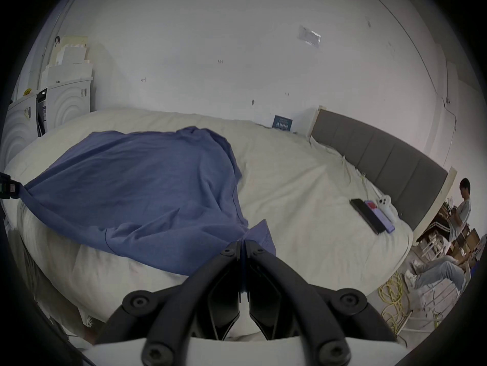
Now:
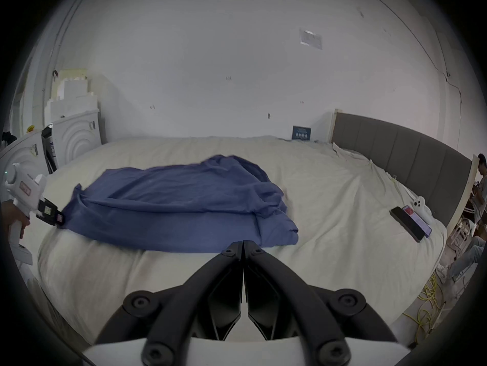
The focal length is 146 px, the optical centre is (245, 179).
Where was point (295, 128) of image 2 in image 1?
[277, 117]
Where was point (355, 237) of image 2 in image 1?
[303, 210]
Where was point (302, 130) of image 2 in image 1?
[284, 121]
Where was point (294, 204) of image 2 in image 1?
[249, 174]
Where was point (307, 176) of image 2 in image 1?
[271, 156]
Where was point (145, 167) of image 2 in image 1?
[127, 132]
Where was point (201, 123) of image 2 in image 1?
[187, 100]
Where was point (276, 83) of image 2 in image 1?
[265, 72]
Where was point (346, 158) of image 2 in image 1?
[318, 150]
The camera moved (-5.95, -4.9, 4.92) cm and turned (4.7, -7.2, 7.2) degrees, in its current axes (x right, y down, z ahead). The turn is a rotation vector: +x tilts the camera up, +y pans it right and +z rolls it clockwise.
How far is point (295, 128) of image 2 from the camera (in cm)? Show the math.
Same point in image 1: (277, 117)
Lens distortion: small
With the camera's turn undone = (277, 117) rotated by (-4.7, 7.2, -7.2) degrees = (288, 124)
Disparity in x = 288 - 295 = -7 px, too small to triangulate
Depth: about 115.3 cm
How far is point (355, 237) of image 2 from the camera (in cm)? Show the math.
Same point in image 1: (303, 210)
Lens distortion: too large to triangulate
Depth: about 24.3 cm
